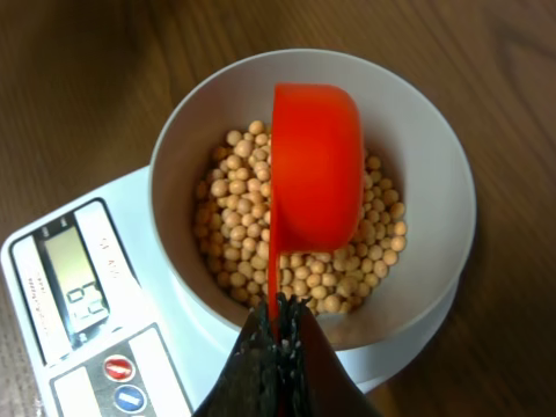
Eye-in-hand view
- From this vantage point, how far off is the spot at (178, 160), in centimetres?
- I'd say 15.1 centimetres.
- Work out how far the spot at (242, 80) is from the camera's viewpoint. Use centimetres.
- I'd estimate 16.0 centimetres.
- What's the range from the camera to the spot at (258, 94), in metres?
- Its depth is about 0.169 metres.
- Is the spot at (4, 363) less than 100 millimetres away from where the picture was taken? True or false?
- false
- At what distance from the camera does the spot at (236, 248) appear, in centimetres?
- 16.1 centimetres or so.
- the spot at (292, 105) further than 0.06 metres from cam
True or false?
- true
